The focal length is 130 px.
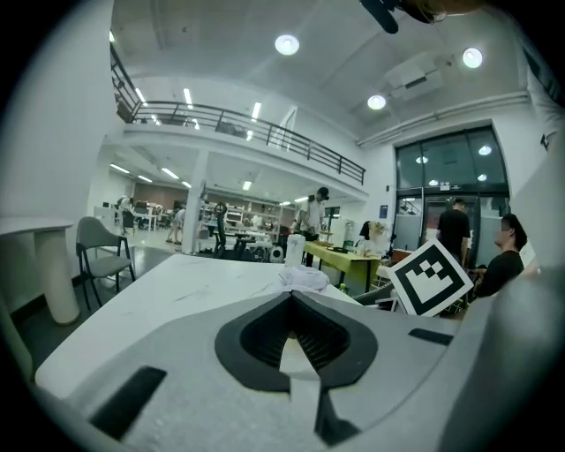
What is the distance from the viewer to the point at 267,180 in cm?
414.6

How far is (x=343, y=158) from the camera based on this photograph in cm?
399.3

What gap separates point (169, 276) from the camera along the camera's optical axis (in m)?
0.34

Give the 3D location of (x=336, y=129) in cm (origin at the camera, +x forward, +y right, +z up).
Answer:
(400.8, 181.6, 347.5)

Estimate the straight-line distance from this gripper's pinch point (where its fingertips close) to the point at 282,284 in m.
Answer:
0.40

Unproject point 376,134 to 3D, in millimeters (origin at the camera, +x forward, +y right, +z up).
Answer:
(3625, 3184, 3228)

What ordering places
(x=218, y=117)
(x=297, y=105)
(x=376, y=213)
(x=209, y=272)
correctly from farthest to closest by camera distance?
(x=376, y=213) → (x=297, y=105) → (x=218, y=117) → (x=209, y=272)

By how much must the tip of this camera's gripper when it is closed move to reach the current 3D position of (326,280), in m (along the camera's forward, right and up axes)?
(0.363, 0.143, -0.152)

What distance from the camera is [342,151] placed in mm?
4148

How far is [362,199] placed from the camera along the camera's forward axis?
170.13 inches

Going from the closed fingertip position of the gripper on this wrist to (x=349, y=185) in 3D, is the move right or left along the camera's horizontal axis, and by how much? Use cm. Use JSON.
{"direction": "right", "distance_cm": 203.2}

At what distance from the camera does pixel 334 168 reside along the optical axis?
3990 mm

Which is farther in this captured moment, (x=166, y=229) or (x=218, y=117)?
(x=166, y=229)

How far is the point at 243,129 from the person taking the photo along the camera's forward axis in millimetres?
2927

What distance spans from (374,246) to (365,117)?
184.88 inches

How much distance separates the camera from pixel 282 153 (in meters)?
2.99

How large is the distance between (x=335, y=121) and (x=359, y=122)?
4.155 feet

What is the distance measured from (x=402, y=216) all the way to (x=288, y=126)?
4762 millimetres

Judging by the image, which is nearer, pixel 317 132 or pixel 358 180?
pixel 317 132

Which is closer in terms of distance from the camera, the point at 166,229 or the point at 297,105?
the point at 297,105

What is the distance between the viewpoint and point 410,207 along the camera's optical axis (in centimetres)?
329.0

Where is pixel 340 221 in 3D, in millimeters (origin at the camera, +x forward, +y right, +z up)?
(4891, 2071, 185)

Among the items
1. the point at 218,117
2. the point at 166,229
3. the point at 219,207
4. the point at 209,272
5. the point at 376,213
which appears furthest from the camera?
the point at 166,229

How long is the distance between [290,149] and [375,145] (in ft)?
11.45

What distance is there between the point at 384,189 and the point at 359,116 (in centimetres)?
286.3

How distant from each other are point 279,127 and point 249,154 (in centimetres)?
127.7

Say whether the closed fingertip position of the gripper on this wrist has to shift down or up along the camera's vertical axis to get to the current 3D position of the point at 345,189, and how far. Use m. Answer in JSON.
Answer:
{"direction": "up", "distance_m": 1.232}
